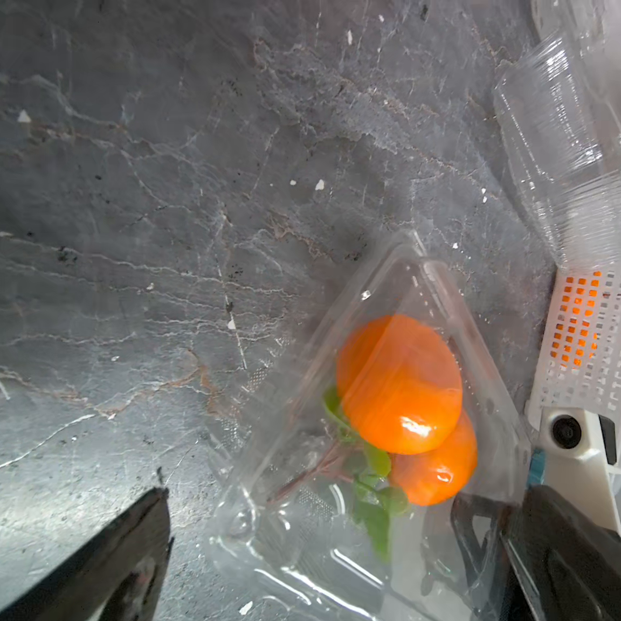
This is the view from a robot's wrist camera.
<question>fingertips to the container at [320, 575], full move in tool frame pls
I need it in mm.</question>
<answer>Left by 19 mm; down by 167 mm; forward by 77 mm.</answer>
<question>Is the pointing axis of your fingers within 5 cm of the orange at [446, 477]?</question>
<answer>No.</answer>
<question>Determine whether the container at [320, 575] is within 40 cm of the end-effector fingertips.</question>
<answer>Yes.</answer>
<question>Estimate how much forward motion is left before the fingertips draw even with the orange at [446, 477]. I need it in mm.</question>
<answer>Roughly 74 mm.</answer>
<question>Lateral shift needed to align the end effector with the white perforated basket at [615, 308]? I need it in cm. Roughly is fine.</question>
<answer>Right by 28 cm.</answer>
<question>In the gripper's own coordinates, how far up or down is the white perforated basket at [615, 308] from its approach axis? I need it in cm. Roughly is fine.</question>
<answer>Down by 8 cm.</answer>
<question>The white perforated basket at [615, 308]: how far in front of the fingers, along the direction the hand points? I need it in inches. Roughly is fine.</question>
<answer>Roughly 11 in.</answer>
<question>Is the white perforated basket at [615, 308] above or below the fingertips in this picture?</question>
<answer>Above.</answer>
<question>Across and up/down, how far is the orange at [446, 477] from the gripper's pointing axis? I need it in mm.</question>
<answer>Right by 52 mm; down by 76 mm.</answer>
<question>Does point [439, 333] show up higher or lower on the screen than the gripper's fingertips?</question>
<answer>Higher.</answer>
